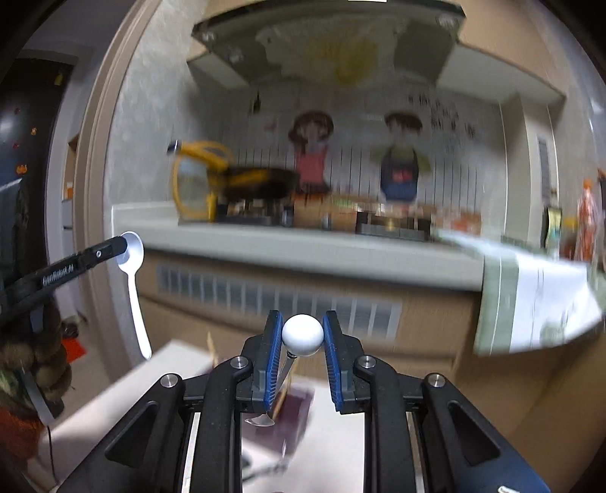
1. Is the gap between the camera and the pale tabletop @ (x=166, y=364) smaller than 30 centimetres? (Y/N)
N.
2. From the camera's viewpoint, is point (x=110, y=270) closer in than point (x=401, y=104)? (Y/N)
Y.
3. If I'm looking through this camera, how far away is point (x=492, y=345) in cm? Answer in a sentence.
That's 29.2 centimetres.
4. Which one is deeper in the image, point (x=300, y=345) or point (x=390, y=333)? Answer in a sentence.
My answer is point (x=390, y=333).
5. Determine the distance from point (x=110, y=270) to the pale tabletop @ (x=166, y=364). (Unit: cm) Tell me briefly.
35.2 centimetres or so.
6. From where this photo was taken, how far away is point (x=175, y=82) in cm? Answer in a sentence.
I'd estimate 61.1 centimetres.
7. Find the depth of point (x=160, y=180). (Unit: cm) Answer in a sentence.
The camera is 70.8 centimetres from point (x=160, y=180).
